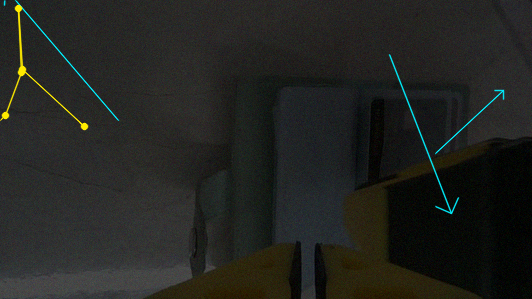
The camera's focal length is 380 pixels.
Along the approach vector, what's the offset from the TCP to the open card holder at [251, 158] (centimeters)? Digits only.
9
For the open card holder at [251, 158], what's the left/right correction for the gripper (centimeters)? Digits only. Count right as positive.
-3
